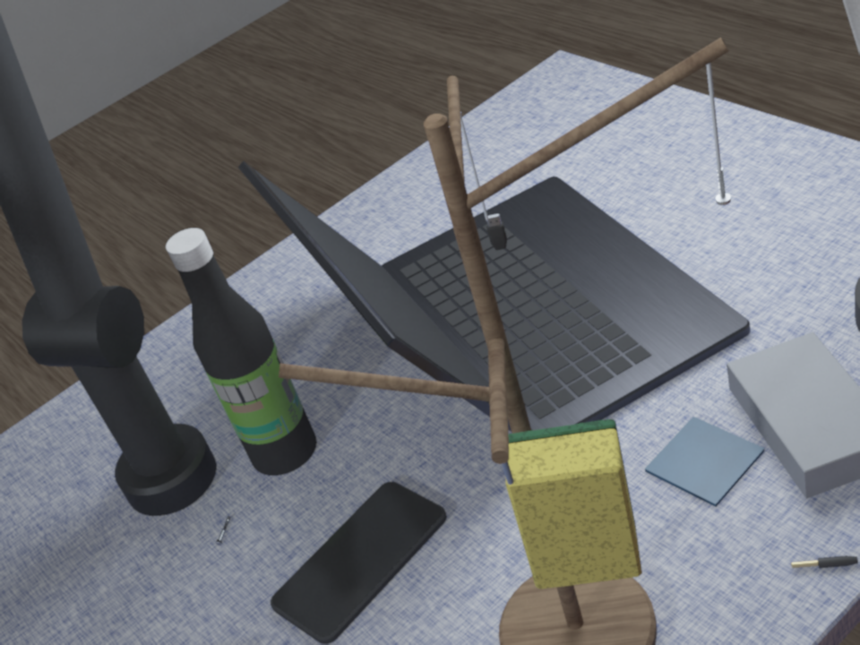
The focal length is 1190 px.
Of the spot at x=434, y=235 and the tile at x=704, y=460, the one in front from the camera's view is the tile at x=704, y=460.
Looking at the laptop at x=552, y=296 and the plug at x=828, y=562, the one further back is the laptop.
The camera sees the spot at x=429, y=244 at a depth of 118.1 cm.
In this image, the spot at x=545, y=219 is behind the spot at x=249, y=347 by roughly 24.3 cm.
